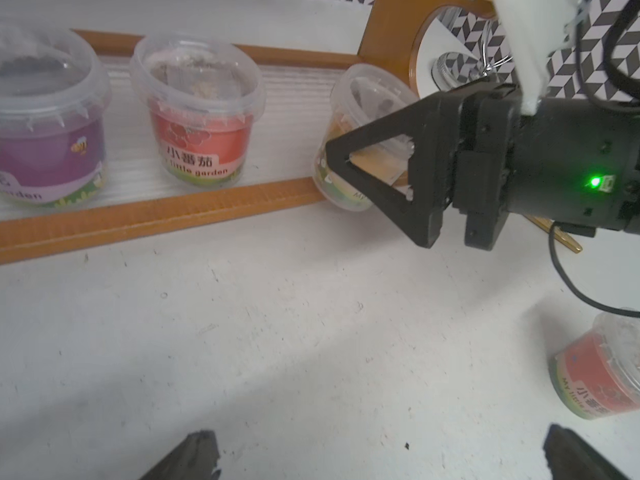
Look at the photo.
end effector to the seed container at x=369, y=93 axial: 18 centimeters.
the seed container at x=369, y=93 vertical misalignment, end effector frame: Up by 7 centimeters.
